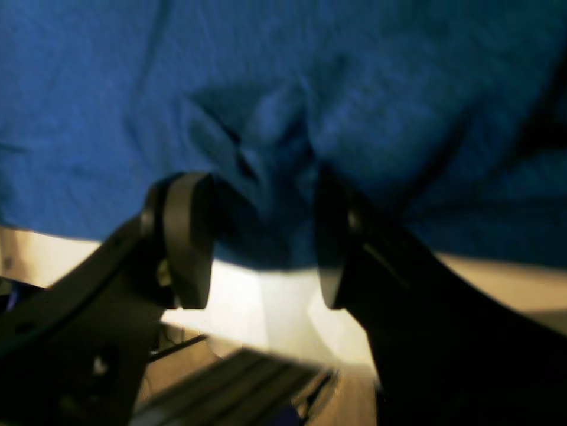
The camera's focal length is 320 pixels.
What is the distance between pixel x=185, y=243 and the T-shirt at x=316, y=88, measured point to point (cm)? Answer in JSON.
Answer:
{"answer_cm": 9.1}
Is it pixel x=342, y=42 or pixel x=171, y=203 that's closer to the camera? Answer in JSON.
Answer:
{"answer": "pixel x=171, y=203"}
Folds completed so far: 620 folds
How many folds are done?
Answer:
620 folds
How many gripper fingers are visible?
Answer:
There are two gripper fingers visible.
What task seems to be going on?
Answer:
Grasping or folding fabric
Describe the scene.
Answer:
A crumpled dark blue cloth lies on a pale surface, with two black gripper fingers reaching in at its near edge. Below the edge of the surface, a brown area and a greyish ribbed object can be seen out of focus.
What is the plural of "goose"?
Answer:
The plural of "goose" is "geese".
